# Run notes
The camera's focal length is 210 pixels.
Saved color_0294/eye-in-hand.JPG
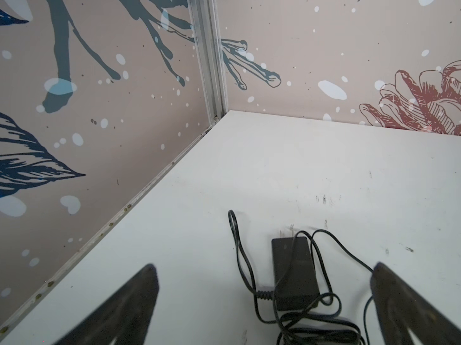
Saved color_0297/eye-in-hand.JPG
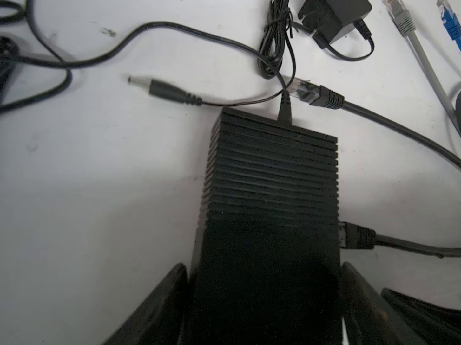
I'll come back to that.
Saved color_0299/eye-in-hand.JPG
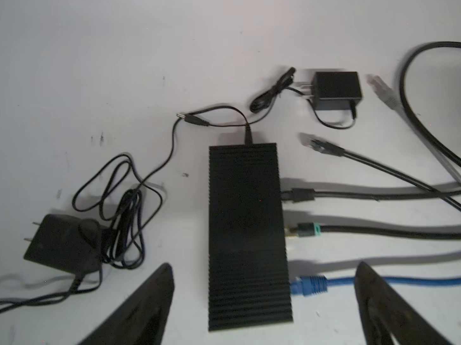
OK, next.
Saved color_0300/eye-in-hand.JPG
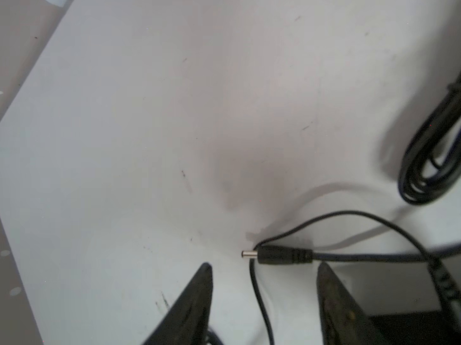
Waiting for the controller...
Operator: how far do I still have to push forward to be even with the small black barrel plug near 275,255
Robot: 12 mm
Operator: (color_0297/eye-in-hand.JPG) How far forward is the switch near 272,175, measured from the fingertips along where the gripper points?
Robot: 22 mm
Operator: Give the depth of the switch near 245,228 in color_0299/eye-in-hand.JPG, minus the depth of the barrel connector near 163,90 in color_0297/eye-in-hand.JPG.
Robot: 74 mm
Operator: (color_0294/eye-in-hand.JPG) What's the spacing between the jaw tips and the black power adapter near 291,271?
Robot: 103 mm
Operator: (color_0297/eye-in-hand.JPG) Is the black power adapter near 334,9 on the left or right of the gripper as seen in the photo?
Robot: right
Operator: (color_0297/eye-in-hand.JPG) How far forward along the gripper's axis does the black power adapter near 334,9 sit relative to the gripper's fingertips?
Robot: 117 mm
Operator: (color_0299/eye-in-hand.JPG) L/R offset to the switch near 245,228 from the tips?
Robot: left: 13 mm
